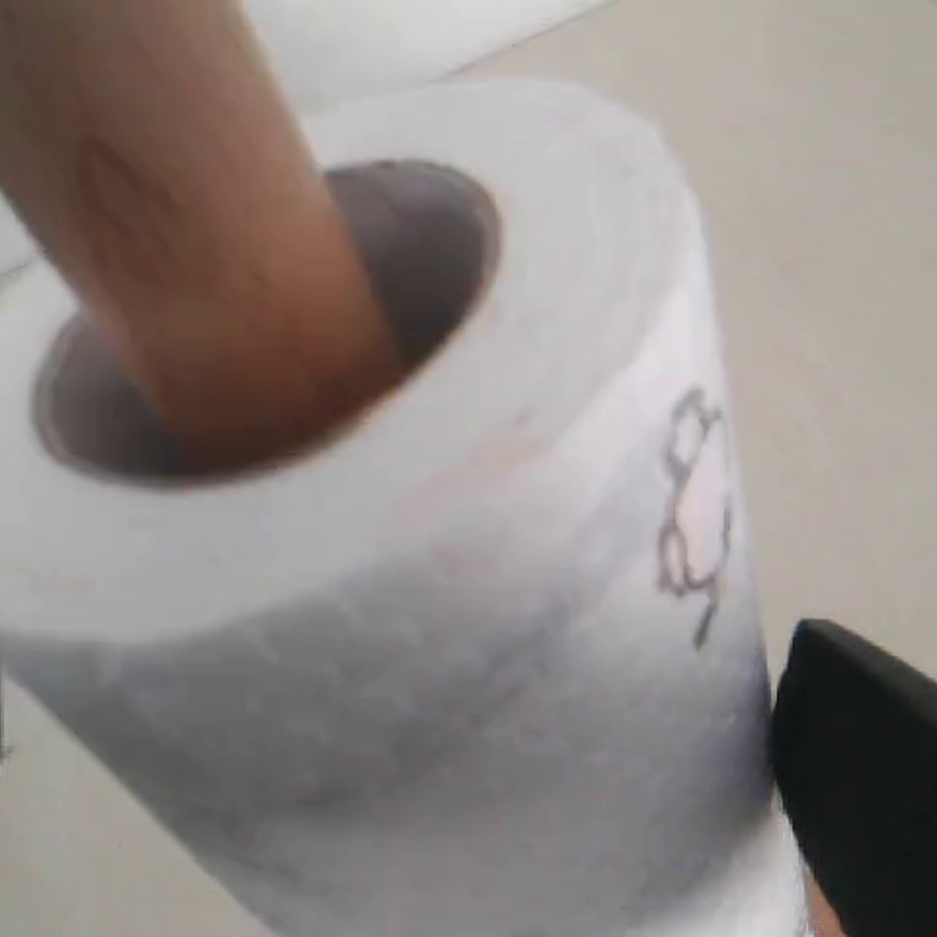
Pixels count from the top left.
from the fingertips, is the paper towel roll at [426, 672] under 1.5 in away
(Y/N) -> N
